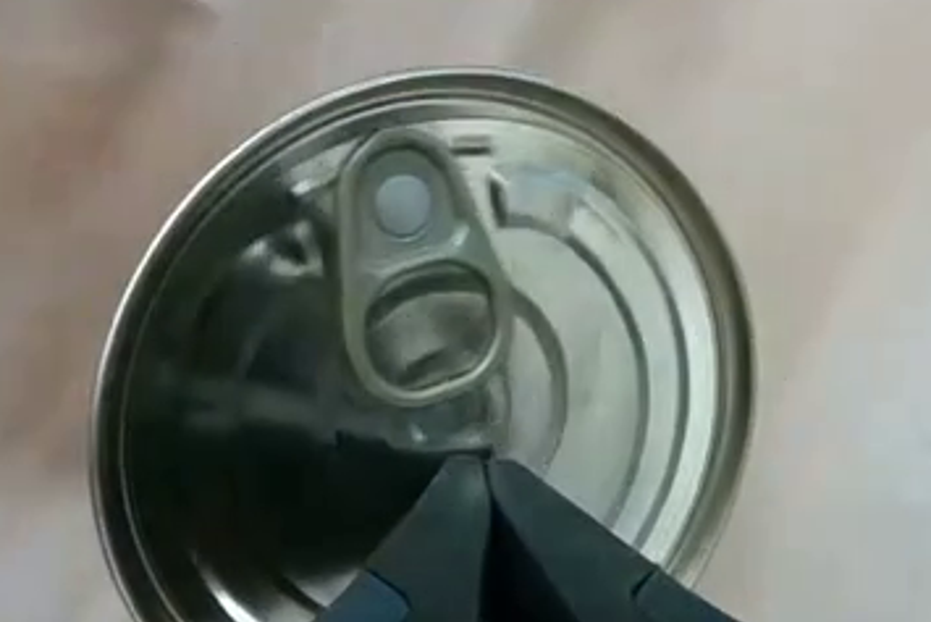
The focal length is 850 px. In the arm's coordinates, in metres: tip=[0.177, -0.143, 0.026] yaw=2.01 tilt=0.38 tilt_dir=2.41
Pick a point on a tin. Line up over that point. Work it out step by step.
Tin: at (418, 402)
Spot straight below the gripper: (410, 439)
Gap right in the picture ≈ 0.001 m
Gap up in the picture ≈ 0.006 m
Picture right, in the arm's axes = (cos(yaw), sin(yaw)) = (cos(2.01), sin(2.01)) = (-0.425, 0.905)
Picture up, in the arm's axes = (-sin(yaw), cos(yaw)) = (-0.905, -0.425)
Move = gap right · picture right + gap up · picture up = 0.001 · (-0.425, 0.905) + 0.006 · (-0.905, -0.425) = (-0.006, -0.002) m
Goal = tip + move = (0.177, -0.143) + (-0.006, -0.002) = (0.171, -0.145) m
Length of the move = √((-0.006)² + (-0.002)²) = 0.006 m
Lined up before moving (within 0.02 m)? 0.006 < 0.02, so yes
